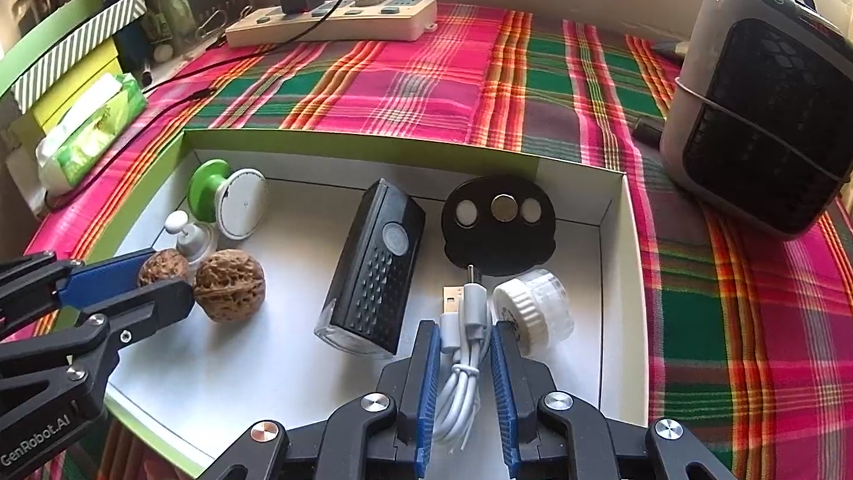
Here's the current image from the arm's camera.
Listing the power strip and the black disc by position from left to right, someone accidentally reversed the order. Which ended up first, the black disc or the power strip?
the black disc

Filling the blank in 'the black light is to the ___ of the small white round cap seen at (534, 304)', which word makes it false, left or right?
right

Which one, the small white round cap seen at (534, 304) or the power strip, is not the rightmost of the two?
the power strip

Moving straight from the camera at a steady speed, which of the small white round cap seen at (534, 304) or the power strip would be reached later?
the power strip

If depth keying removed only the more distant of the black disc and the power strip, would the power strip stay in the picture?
no

